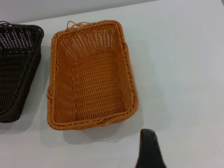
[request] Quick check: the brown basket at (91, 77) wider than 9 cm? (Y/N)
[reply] Y
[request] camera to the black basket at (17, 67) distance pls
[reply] Approximately 63.3 cm
